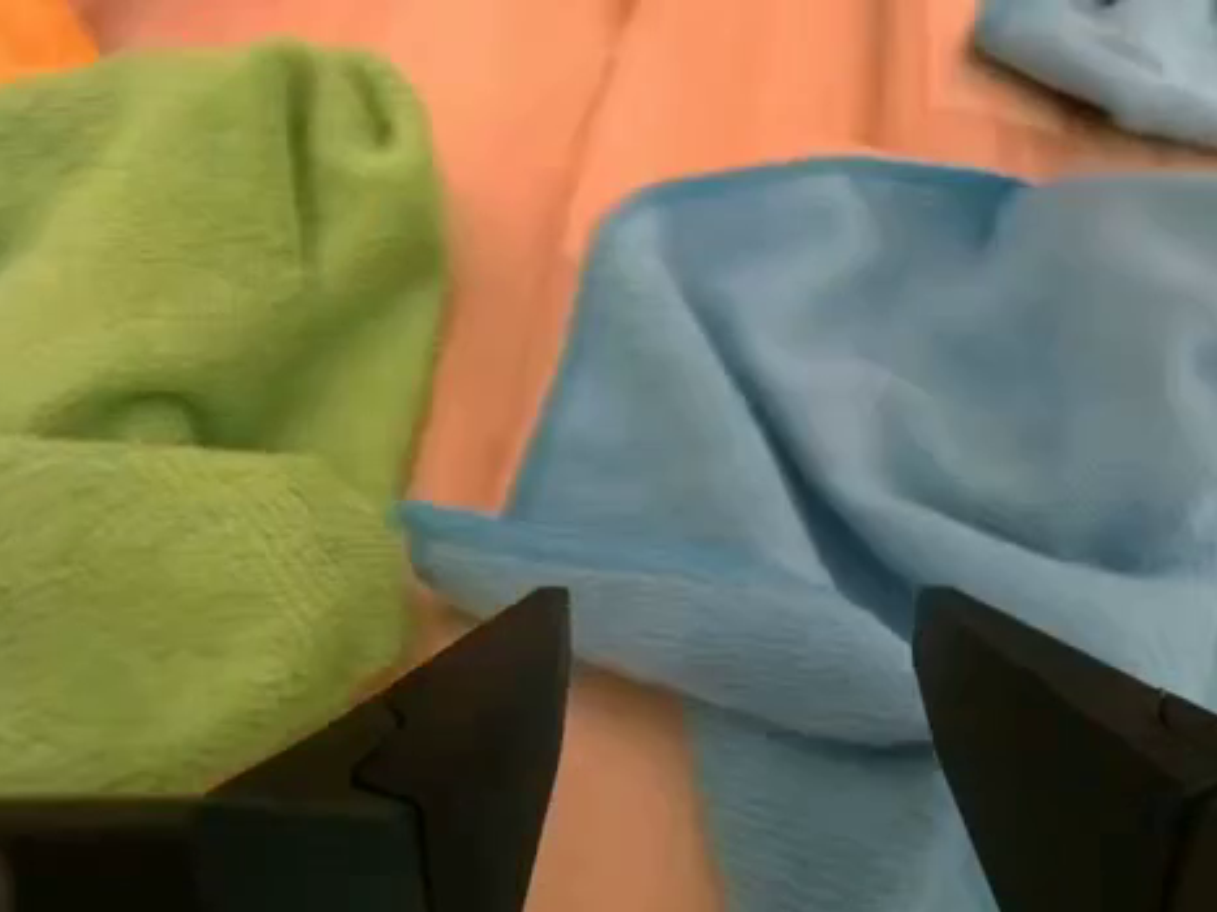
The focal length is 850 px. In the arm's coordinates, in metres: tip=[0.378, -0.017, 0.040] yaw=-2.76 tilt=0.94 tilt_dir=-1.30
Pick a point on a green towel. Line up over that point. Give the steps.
Green towel: pixel (113, 389)
Where the gripper would land: (715, 690)
Offset right in the image ≈ -0.096 m
Offset up in the image ≈ 0.037 m
Image right, in the arm's axes = (cos(yaw), sin(yaw)) = (cos(-2.76), sin(-2.76)) = (-0.928, -0.372)
Image up, in the arm's axes = (-sin(yaw), cos(yaw)) = (0.372, -0.928)
Move = offset right * image right + offset up * image up = -0.096 * (-0.928, -0.372) + 0.037 * (0.372, -0.928) = (0.103, 0.001) m
Target = tip + move = (0.378, -0.017) + (0.103, 0.001) = (0.481, -0.016) m
Distance to move = sqrt(0.103^2 + 0.001^2) = 0.103 m
Lined up before the move (within 0.02 m)? 0.103 >= 0.02, so no
